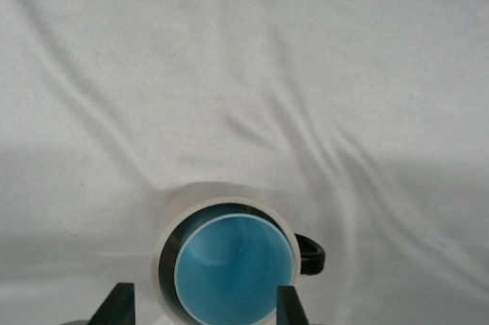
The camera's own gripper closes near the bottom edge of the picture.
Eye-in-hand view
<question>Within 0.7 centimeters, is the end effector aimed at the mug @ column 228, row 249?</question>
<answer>nope</answer>
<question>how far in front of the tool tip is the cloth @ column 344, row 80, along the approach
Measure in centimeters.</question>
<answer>approx. 17 centimeters</answer>
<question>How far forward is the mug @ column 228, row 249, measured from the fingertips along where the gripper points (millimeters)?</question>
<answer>approx. 139 millimeters</answer>
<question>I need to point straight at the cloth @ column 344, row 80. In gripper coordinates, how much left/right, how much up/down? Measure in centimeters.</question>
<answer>11 centimeters right, 13 centimeters up</answer>
